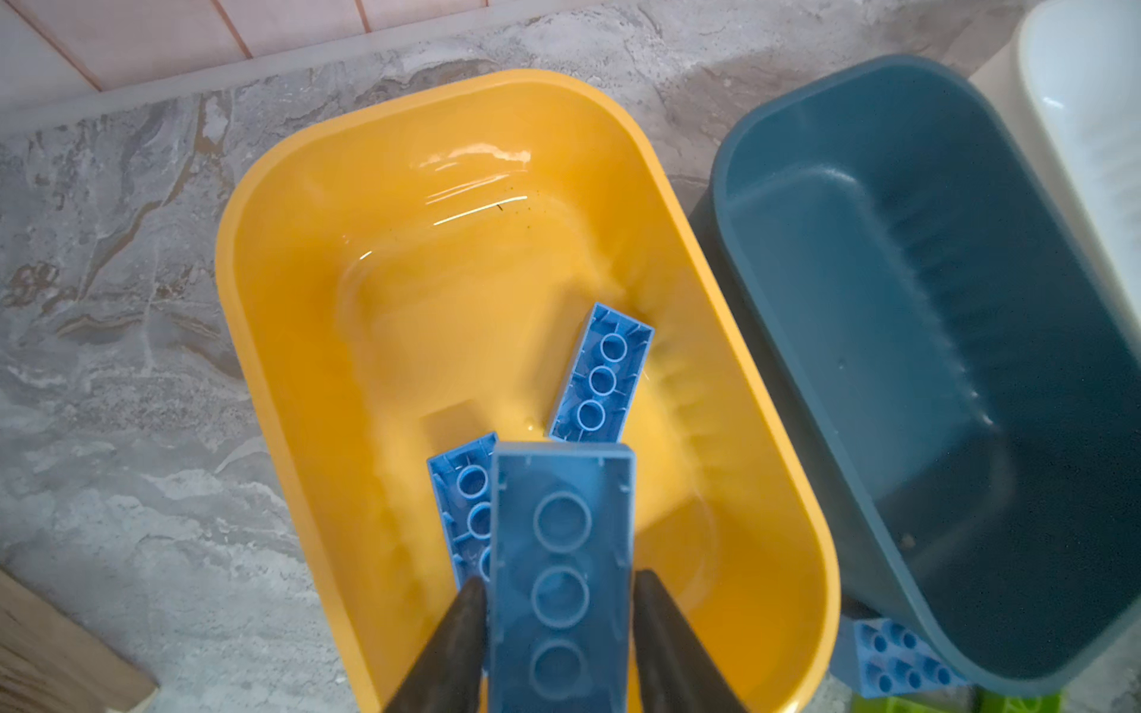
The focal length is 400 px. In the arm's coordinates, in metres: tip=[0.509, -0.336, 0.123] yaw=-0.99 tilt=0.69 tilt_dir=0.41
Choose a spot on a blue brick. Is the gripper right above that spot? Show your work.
Blue brick: at (588, 419)
Where the gripper would land: (556, 598)
Offset right in the image ~ 0.027 m
Offset up in the image ~ 0.046 m
Image right, in the arm's axes = (cos(yaw), sin(yaw)) = (cos(-0.99), sin(-0.99)) = (0.549, -0.836)
Image up, in the arm's axes = (-sin(yaw), cos(yaw)) = (0.836, 0.549)
Move = offset right * image right + offset up * image up = 0.027 * (0.549, -0.836) + 0.046 * (0.836, 0.549) = (0.053, 0.003) m
Target = tip + move = (0.509, -0.336) + (0.053, 0.003) = (0.562, -0.333) m
Distance to move = sqrt(0.053**2 + 0.003**2) = 0.053 m
Lined up (within 0.02 m)? 0.053 >= 0.02, so no
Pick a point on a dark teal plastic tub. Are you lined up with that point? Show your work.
Dark teal plastic tub: at (941, 352)
Where the gripper would land: (556, 598)
Offset right in the image ~ 0.248 m
Offset up in the image ~ 0.087 m
Image right, in the arm's axes = (cos(yaw), sin(yaw)) = (cos(-0.99), sin(-0.99)) = (0.549, -0.836)
Image up, in the arm's axes = (-sin(yaw), cos(yaw)) = (0.836, 0.549)
Move = offset right * image right + offset up * image up = 0.248 * (0.549, -0.836) + 0.087 * (0.836, 0.549) = (0.209, -0.160) m
Target = tip + move = (0.509, -0.336) + (0.209, -0.160) = (0.718, -0.496) m
Distance to move = sqrt(0.209**2 + (-0.160)**2) = 0.263 m
Lined up (within 0.02 m)? 0.263 >= 0.02, so no
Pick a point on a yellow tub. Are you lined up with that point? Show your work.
Yellow tub: at (429, 233)
Where the gripper would land: (556, 598)
Offset right in the image ~ -0.052 m
Offset up in the image ~ 0.134 m
Image right, in the arm's axes = (cos(yaw), sin(yaw)) = (cos(-0.99), sin(-0.99)) = (0.549, -0.836)
Image up, in the arm's axes = (-sin(yaw), cos(yaw)) = (0.836, 0.549)
Move = offset right * image right + offset up * image up = -0.052 * (0.549, -0.836) + 0.134 * (0.836, 0.549) = (0.083, 0.117) m
Target = tip + move = (0.509, -0.336) + (0.083, 0.117) = (0.592, -0.219) m
Distance to move = sqrt(0.083**2 + 0.117**2) = 0.143 m
Lined up (within 0.02 m)? 0.143 >= 0.02, so no
